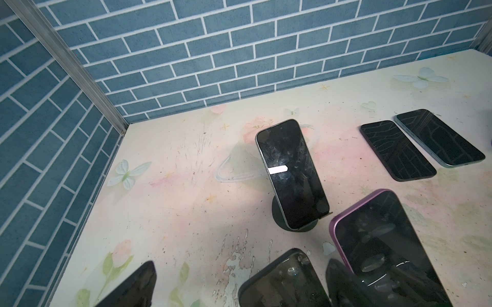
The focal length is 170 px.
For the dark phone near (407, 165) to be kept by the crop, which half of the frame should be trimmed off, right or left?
Left.
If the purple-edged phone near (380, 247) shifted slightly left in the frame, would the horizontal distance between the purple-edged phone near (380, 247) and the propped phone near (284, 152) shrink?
Yes.
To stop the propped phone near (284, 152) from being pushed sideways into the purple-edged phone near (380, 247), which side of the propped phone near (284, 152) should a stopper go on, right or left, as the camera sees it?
Right.
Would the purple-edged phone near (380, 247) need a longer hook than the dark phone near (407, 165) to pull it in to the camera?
No.
